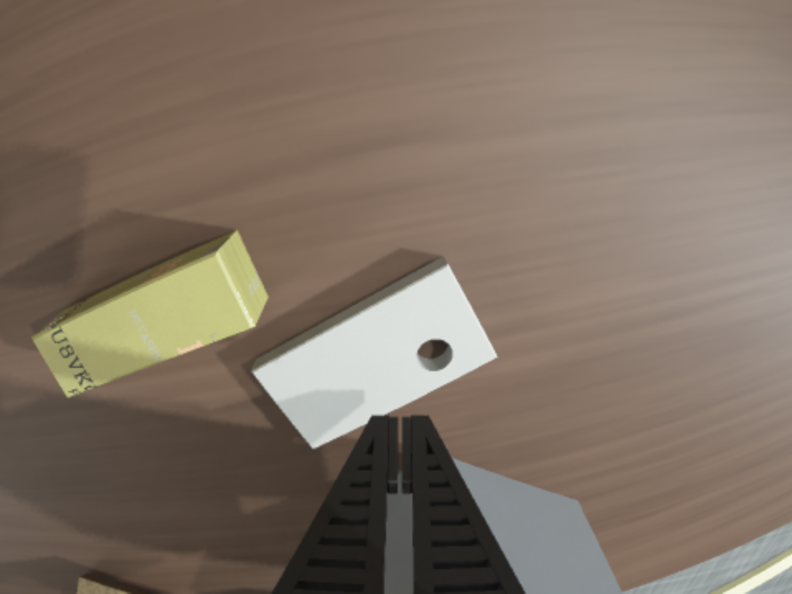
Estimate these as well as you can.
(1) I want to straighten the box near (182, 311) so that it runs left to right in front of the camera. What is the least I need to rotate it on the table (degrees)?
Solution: 20
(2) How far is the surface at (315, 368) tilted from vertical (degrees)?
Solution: 90
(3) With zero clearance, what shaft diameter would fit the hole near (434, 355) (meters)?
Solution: 0.01
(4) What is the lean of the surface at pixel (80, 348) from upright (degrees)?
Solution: 90
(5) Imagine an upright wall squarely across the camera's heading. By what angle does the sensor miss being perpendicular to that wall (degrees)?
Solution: 22
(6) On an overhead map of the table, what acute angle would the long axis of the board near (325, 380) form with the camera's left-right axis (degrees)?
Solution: 29
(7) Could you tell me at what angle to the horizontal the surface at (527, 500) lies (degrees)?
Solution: 90
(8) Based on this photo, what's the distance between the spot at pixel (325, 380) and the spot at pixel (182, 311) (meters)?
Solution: 0.05
